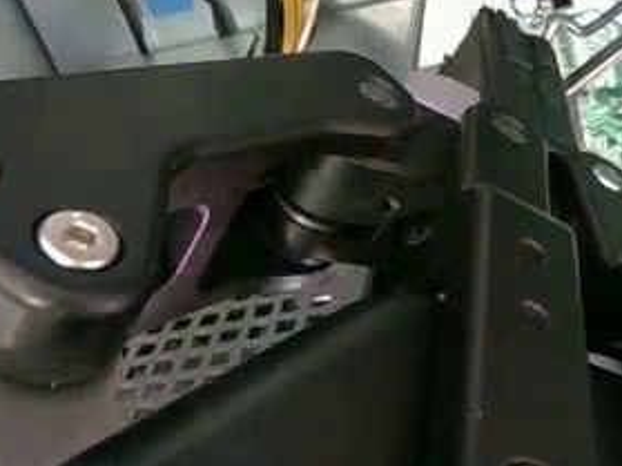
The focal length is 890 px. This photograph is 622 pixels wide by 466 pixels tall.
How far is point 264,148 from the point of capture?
0.317 ft

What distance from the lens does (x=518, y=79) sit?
0.448ft

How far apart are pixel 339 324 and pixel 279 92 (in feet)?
0.108

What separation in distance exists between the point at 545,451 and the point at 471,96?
7.1 cm

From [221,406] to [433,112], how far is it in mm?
65

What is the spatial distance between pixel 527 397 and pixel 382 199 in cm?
4.3

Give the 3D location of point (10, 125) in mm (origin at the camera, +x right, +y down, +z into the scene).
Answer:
(-26, -10, 82)

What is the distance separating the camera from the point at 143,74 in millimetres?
96

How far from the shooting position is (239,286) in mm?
108

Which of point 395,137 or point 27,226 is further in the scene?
point 395,137

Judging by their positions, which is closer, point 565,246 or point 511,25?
point 565,246

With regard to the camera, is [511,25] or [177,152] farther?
[511,25]

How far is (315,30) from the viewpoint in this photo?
0.210m

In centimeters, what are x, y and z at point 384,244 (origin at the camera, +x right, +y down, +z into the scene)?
(0.9, 0.1, 11.1)

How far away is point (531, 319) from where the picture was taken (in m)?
0.083

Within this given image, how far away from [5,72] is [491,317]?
6.95 inches

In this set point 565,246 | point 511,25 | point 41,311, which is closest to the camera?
point 41,311

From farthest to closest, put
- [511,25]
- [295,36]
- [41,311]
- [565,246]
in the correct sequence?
[295,36] → [511,25] → [565,246] → [41,311]

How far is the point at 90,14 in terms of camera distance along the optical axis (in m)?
0.225

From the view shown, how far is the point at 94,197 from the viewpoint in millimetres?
79

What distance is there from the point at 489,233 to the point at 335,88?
30 millimetres

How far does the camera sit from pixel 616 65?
19.8 centimetres

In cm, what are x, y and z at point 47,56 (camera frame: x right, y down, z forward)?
(-6.7, -4.6, 23.6)
